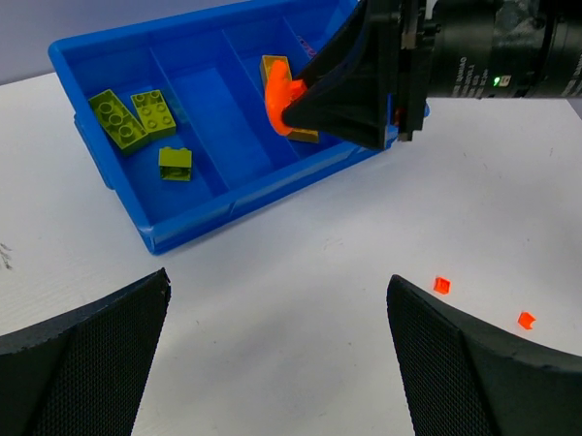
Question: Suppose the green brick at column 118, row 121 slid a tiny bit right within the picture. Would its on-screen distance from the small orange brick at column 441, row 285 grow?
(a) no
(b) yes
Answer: (a)

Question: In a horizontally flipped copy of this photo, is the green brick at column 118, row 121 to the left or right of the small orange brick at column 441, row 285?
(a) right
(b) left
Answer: (a)

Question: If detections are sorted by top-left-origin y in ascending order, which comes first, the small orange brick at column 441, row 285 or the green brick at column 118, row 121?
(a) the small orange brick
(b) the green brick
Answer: (b)

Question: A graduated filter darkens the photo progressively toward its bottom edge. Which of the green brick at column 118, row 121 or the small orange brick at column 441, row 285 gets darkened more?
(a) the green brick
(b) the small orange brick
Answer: (b)

